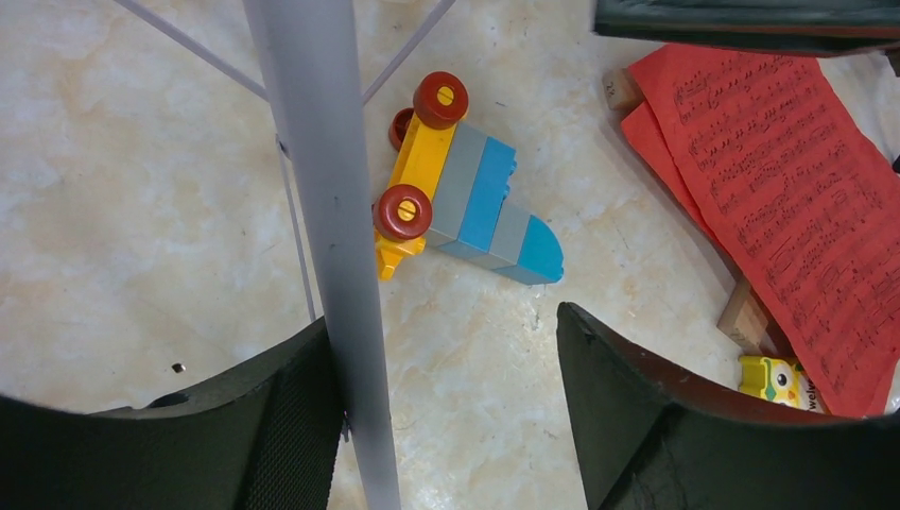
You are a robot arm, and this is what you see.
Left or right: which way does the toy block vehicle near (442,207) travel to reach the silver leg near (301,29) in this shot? Left.
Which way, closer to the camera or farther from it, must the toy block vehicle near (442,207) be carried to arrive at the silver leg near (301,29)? Closer.
